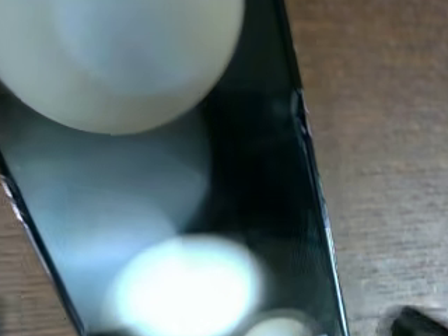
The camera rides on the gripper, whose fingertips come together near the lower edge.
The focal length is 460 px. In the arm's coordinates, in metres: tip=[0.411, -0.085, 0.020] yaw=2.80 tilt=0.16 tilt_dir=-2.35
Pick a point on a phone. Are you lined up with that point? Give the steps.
Phone: at (174, 214)
Spot straight below the gripper: (191, 269)
Offset right in the image ≈ -0.004 m
Offset up in the image ≈ 0.015 m
Image right, in the arm's axes = (cos(yaw), sin(yaw)) = (cos(2.80), sin(2.80)) = (-0.942, 0.335)
Image up, in the arm's axes = (-sin(yaw), cos(yaw)) = (-0.335, -0.942)
Move = offset right × image right + offset up × image up = -0.004 × (-0.942, 0.335) + 0.015 × (-0.335, -0.942) = (-0.001, -0.015) m
New position = tip + move = (0.411, -0.085) + (-0.001, -0.015) = (0.410, -0.100) m
Distance to move = √((-0.001)² + (-0.015)²) = 0.015 m
Lined up (within 0.02 m)? 0.015 < 0.02, so yes
